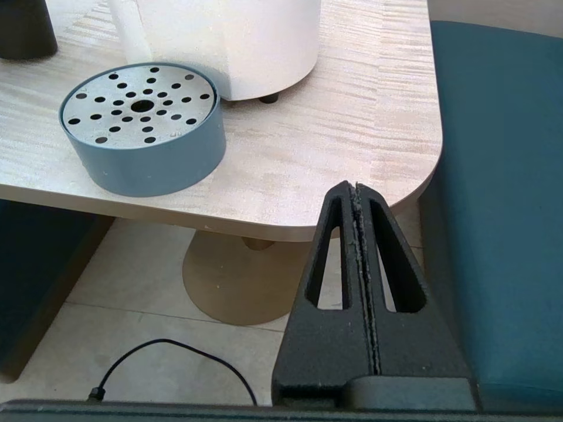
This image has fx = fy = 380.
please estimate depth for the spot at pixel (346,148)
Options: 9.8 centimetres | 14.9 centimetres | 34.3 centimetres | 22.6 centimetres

34.3 centimetres

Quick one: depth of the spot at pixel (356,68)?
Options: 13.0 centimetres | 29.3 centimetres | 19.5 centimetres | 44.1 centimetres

44.1 centimetres

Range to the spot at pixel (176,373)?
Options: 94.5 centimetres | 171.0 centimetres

94.5 centimetres

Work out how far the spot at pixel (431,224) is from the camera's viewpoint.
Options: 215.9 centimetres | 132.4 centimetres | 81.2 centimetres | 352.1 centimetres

81.2 centimetres

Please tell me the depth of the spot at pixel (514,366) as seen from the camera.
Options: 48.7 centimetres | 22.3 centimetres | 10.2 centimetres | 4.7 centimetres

48.7 centimetres

